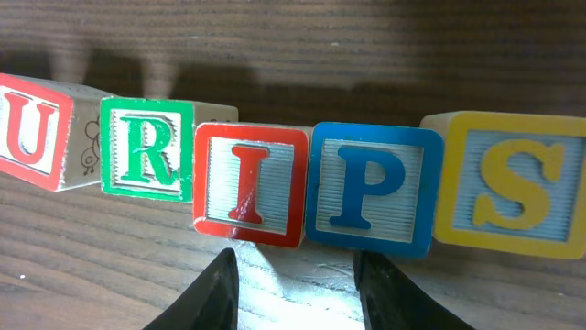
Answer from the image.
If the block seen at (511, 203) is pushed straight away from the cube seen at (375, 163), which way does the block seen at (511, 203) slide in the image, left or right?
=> right
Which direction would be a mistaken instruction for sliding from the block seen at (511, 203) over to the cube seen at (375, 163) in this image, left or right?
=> right
